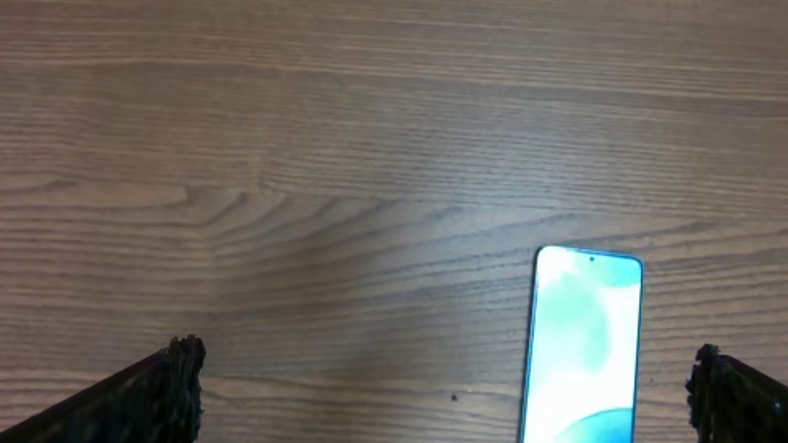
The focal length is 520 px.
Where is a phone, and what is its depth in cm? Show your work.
Position in the image: (576, 434)
Edge pixels: (528, 361), (636, 371)
Size in pixels = √((636 − 528)² + (371 − 361)²) = 108 px
Actual size ≈ 7.4 cm
Distance = focal length × actual size / size in pixels = 520 × 7.4 / 108 = 35.6 cm
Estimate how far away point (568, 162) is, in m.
0.375
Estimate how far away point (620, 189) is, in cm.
37.5
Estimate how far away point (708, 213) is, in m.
0.378
